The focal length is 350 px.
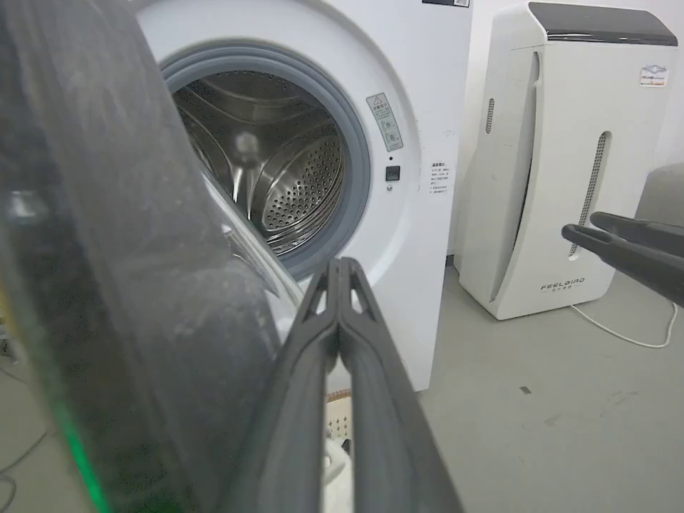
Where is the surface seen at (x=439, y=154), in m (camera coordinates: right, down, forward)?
(0.137, -0.145, 0.485)

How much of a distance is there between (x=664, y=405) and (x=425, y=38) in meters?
0.840

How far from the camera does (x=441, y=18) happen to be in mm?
404

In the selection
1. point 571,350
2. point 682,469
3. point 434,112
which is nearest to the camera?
point 434,112

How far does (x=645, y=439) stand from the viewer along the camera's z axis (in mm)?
613

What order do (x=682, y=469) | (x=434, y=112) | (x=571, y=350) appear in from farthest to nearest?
(x=571, y=350) → (x=682, y=469) → (x=434, y=112)

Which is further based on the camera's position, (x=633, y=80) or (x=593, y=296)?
(x=593, y=296)

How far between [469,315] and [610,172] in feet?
1.563

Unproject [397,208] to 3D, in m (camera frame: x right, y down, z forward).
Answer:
(0.083, -0.073, 0.531)

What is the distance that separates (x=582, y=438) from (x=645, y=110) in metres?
0.675

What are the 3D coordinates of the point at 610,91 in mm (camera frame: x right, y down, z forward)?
(531, -327, 650)

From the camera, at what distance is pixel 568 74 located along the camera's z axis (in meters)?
0.635

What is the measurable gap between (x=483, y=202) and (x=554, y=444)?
1.916 feet

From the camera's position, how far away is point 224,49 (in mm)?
389

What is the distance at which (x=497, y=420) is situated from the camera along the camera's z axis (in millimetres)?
665

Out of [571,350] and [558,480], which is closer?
[558,480]

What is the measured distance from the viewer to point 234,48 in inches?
15.38

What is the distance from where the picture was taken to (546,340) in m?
0.853

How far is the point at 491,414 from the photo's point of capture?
67.6 centimetres

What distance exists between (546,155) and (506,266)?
12.18 inches

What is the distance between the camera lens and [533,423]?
2.151 feet

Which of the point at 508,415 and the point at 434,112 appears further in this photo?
the point at 508,415

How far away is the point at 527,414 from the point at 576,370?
19.5 centimetres
